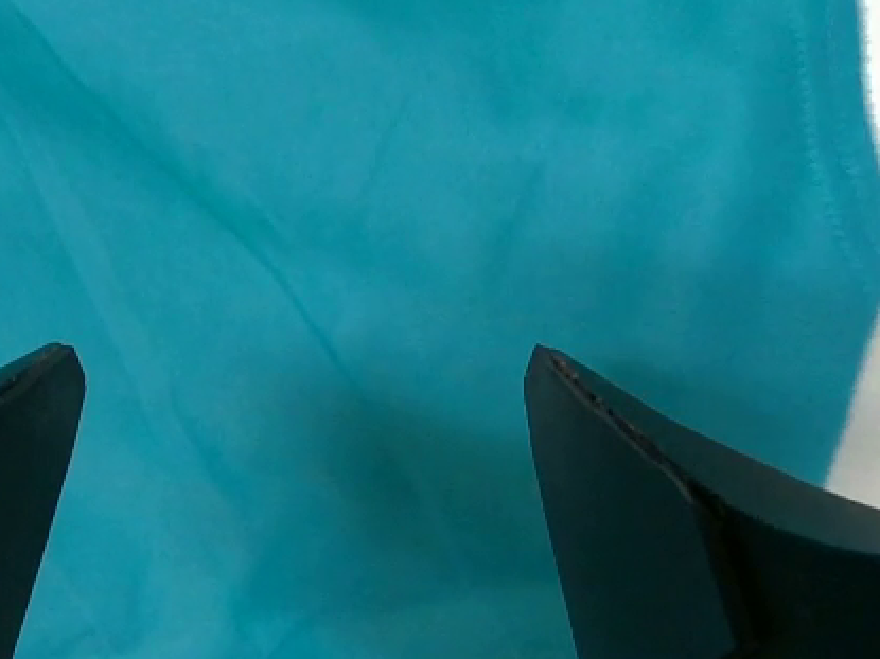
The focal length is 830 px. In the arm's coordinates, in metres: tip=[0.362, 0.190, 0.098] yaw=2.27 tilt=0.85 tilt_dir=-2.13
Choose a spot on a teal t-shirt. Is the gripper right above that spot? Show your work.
Teal t-shirt: pixel (297, 83)
Spot straight below the gripper: (413, 312)
Offset right in the image ≈ -0.033 m
Offset up in the image ≈ 0.062 m
Image right, in the arm's axes = (cos(yaw), sin(yaw)) = (cos(2.27), sin(2.27)) = (-0.644, 0.765)
Image up, in the arm's axes = (-sin(yaw), cos(yaw)) = (-0.765, -0.644)
Move = offset right · image right + offset up · image up = -0.033 · (-0.644, 0.765) + 0.062 · (-0.765, -0.644) = (-0.026, -0.065) m
Target = tip + move = (0.362, 0.190) + (-0.026, -0.065) = (0.336, 0.125) m
Distance to move = √((-0.026)² + (-0.065)²) = 0.070 m
Lined up (within 0.02 m)? 0.070 ≥ 0.02, so no
